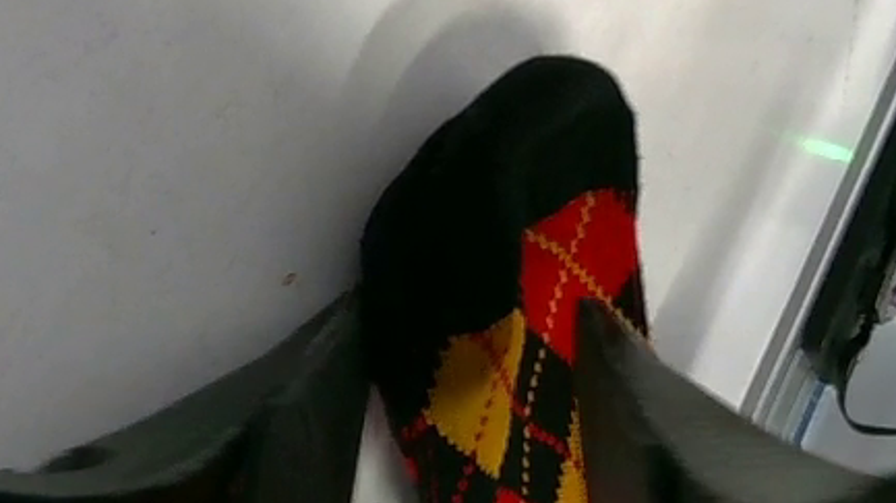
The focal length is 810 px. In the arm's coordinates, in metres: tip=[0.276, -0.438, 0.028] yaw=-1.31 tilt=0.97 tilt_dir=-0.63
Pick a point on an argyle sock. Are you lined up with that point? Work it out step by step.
Argyle sock: at (501, 228)
Going straight down, the gripper lands at: (469, 310)
Error right in the picture ~ -0.005 m (measured in the arm's xy plane; from this camera angle, the point appears right of the landing spot)
Error up in the picture ~ 0.020 m
Picture right, in the arm's axes = (cos(yaw), sin(yaw)) = (cos(-1.31), sin(-1.31)) = (0.258, -0.966)
Picture up, in the arm's axes = (-sin(yaw), cos(yaw)) = (0.966, 0.258)
Move = error right * picture right + error up * picture up = -0.005 * (0.258, -0.966) + 0.020 * (0.966, 0.258) = (0.018, 0.010) m
Target = tip + move = (0.276, -0.438) + (0.018, 0.010) = (0.294, -0.428) m
Length of the move = sqrt(0.018**2 + 0.010**2) = 0.021 m
Lined up (within 0.02 m)? 0.021 >= 0.02, so no
